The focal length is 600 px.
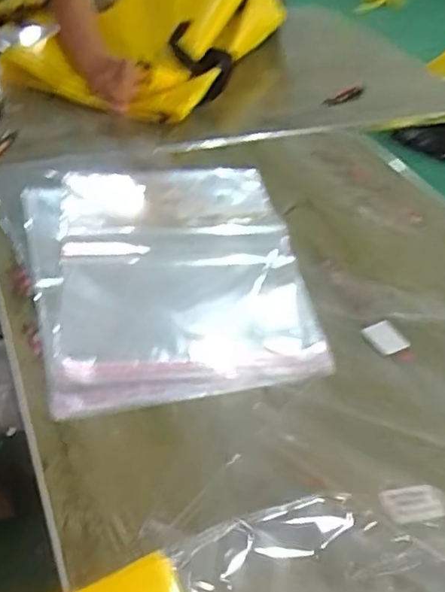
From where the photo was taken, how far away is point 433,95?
1.25 meters

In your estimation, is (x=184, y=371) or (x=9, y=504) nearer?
(x=184, y=371)

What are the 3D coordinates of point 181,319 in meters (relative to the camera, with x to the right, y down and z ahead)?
(-0.044, 0.026, 0.611)

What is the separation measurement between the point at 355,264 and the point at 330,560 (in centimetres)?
40.2

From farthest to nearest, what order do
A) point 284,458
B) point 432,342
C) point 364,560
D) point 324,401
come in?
point 432,342, point 324,401, point 284,458, point 364,560

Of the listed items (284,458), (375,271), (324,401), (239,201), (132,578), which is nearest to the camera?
(132,578)

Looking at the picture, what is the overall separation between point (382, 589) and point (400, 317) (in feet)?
1.04

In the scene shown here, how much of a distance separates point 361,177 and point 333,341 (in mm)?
346

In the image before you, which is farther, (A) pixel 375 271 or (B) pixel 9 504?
(B) pixel 9 504

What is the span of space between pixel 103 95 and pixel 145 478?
71.5 cm

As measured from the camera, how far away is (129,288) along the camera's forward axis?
0.65 metres

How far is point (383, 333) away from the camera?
0.64 metres

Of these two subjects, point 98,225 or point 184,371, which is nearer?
point 184,371

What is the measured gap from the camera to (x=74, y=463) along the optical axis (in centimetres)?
47.4

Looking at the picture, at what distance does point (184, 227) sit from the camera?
29.11 inches

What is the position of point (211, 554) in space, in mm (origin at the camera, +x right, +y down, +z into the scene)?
(-8, 187, 413)

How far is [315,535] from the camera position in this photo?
42.9 cm

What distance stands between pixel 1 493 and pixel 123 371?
516 millimetres

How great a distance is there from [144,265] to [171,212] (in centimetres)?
10.8

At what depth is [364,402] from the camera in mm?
562

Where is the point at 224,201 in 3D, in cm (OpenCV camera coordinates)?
(0.0, -12.2, 81.2)

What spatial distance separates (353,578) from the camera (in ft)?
1.37

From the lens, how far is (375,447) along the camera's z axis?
516 mm
